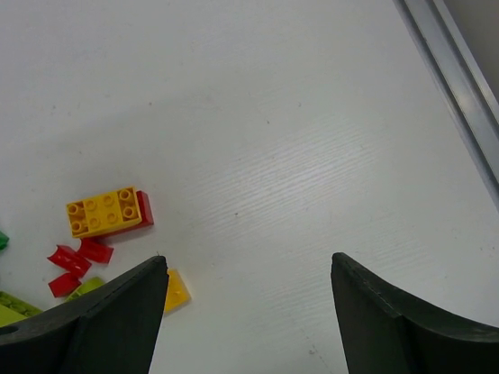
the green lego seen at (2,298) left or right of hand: left
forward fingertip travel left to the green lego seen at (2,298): 7.3 cm
